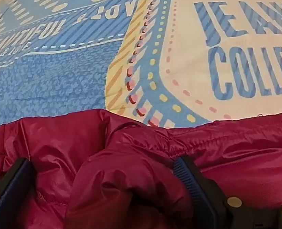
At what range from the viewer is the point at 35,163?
0.095 meters

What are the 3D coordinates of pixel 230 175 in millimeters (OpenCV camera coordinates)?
(45, 30, 95)

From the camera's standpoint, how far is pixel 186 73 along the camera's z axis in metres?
0.155

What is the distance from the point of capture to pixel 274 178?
8.5 centimetres

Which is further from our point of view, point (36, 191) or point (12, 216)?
point (36, 191)

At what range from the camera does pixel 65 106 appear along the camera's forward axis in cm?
15.4

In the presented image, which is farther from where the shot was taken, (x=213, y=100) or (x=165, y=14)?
(x=165, y=14)

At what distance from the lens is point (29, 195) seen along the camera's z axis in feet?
0.281

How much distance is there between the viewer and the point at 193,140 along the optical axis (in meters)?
0.106

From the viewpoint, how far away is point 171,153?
0.103 metres

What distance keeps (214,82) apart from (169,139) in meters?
0.067

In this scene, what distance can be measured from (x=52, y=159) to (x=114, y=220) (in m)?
0.048

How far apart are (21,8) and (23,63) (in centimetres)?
28.0

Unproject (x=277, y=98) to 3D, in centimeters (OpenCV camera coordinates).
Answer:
(10.2, -1.0, 13.0)

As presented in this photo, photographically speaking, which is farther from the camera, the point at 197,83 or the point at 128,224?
the point at 197,83

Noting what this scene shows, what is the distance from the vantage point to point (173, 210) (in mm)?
77

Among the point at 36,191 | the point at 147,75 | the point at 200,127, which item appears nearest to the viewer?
the point at 36,191

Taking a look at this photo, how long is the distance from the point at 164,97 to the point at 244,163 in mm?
71

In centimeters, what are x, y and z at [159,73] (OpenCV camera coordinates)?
(1.5, -3.1, 15.8)

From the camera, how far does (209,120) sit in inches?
5.10

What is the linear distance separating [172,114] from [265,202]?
80mm

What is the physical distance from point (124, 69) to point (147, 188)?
0.376 feet

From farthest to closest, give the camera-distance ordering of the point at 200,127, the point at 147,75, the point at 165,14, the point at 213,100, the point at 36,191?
the point at 165,14 → the point at 147,75 → the point at 213,100 → the point at 200,127 → the point at 36,191
